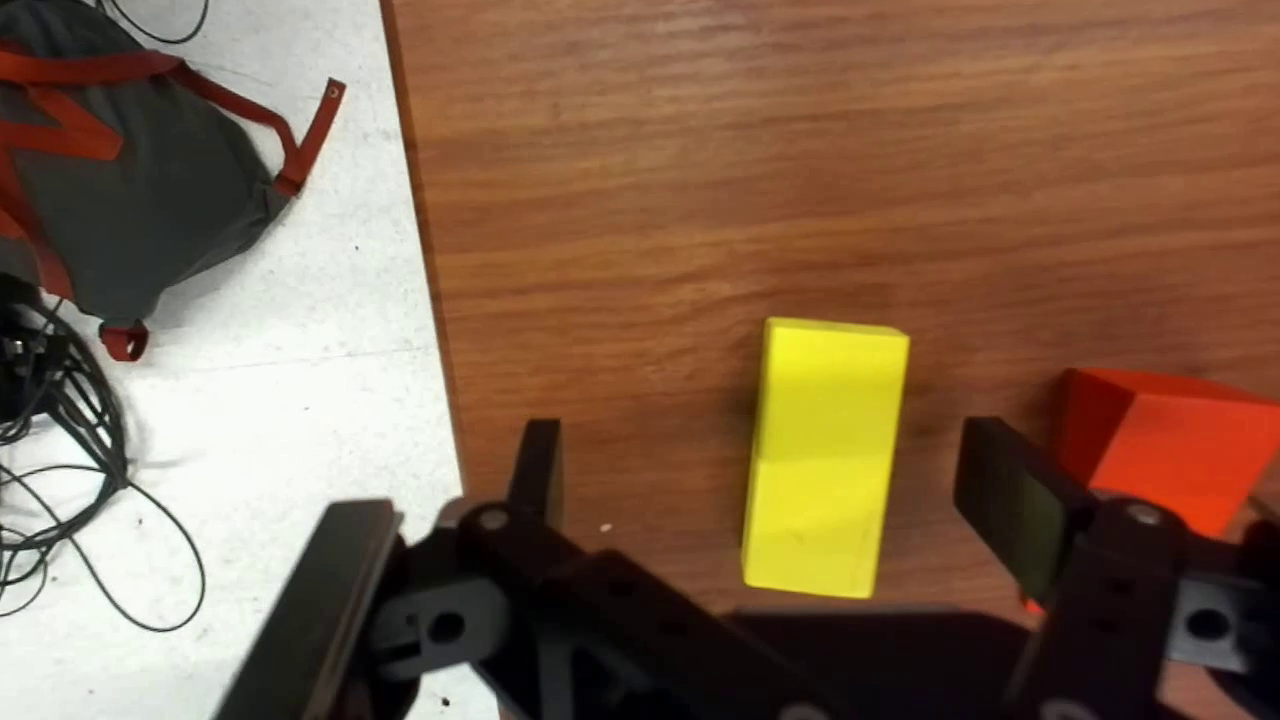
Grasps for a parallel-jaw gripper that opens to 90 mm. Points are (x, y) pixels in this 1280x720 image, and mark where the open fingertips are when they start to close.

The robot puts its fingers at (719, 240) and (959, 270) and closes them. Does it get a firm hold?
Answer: No

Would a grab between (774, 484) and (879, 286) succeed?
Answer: No

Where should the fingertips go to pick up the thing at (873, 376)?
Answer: [[703, 442], [932, 461]]

